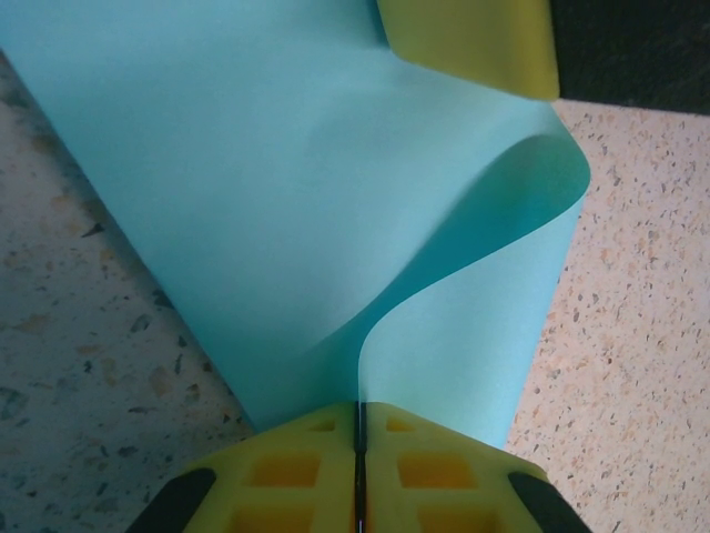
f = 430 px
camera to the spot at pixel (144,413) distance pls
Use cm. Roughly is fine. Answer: About 8 cm.
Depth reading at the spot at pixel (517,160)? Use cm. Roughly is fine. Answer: It's 11 cm away.
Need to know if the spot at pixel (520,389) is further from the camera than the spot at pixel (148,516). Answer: yes
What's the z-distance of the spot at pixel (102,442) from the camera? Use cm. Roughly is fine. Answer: I'd estimate 7 cm.
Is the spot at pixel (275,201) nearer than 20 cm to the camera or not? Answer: yes
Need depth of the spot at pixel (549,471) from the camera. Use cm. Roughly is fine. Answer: The depth is 14 cm.
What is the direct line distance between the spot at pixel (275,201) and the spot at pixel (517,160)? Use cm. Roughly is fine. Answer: Around 6 cm.
